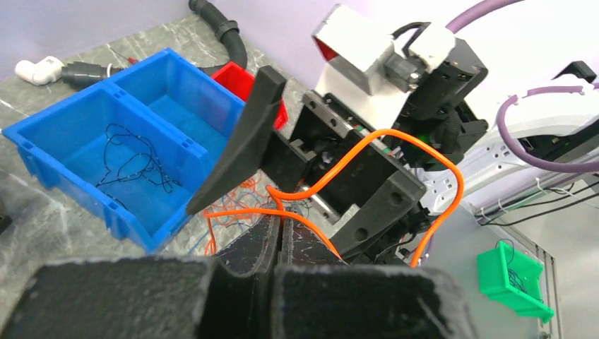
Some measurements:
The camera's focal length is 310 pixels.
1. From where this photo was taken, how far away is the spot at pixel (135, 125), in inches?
19.8 inches
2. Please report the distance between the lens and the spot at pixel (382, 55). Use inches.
6.1 inches
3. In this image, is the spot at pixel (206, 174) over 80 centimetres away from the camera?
Nope
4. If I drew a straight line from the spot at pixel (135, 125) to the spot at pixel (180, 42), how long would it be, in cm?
36.9 centimetres
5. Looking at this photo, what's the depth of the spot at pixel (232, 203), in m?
0.590 metres
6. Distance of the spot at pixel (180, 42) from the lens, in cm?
77.1 centimetres
